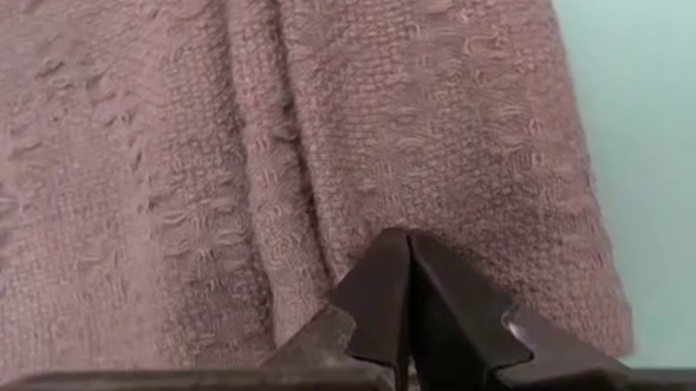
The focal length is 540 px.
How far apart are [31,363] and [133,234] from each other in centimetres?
4.2

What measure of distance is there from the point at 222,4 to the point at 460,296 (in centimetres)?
8.2

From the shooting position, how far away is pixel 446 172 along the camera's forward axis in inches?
4.20

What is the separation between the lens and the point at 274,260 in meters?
0.12

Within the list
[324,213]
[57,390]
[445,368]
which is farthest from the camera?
[324,213]

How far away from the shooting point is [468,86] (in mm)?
104

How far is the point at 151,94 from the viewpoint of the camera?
121 millimetres

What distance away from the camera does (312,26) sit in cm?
11.0

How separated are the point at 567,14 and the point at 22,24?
123 millimetres

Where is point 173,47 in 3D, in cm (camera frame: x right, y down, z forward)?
(-3.9, -3.3, 11.9)

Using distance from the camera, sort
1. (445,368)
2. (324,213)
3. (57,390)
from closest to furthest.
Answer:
(57,390) → (445,368) → (324,213)

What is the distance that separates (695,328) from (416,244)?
0.05m

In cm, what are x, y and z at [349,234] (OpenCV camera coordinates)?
(0.0, 0.8, 11.1)

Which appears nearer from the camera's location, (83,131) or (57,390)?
(57,390)

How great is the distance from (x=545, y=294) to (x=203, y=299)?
0.235 ft

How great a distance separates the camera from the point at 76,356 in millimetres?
130

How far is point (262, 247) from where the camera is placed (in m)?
0.12

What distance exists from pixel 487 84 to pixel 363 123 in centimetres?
2.5

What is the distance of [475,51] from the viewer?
10.4 cm

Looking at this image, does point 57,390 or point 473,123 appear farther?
point 473,123

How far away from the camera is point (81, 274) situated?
0.13 metres

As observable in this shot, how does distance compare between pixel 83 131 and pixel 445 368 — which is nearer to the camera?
pixel 445 368

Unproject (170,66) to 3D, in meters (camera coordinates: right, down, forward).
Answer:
(-0.039, -0.029, 0.120)
